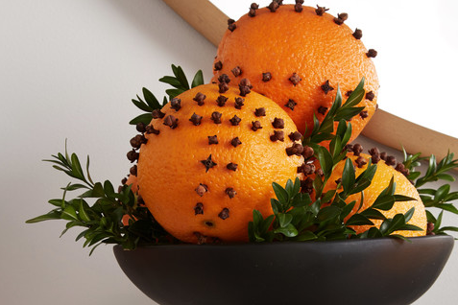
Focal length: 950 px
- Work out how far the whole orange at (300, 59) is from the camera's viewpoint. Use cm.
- Approx. 52.4 cm
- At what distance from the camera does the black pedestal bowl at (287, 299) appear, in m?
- Approx. 0.485 m
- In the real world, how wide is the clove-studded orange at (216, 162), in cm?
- Approx. 8.6 cm
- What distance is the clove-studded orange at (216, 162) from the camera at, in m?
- Approx. 0.483 m
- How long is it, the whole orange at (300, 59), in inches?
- Approx. 3.6 in
